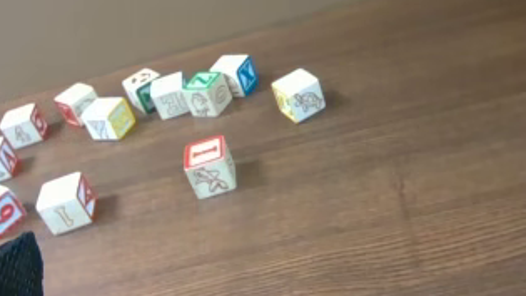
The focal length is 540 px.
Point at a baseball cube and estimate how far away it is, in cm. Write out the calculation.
Location: (65, 206)
Edge pixels: (57, 180), (76, 228)
Size in the image = √((76 - 57)² + (228 - 180)²) = 52 px
Actual size ≈ 3.9 cm
Depth = focal length · actual size / size in the image = 540 · 3.9 / 52 = 40.5 cm
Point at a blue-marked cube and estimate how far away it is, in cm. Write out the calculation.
Location: (232, 66)
Edge pixels: (223, 55), (253, 89)
Size in the image = √((253 - 223)² + (89 - 55)²) = 45 px
Actual size ≈ 4.3 cm
Depth = focal length · actual size / size in the image = 540 · 4.3 / 45 = 51.6 cm
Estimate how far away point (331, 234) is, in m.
0.338
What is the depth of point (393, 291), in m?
0.292
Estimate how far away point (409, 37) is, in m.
0.528
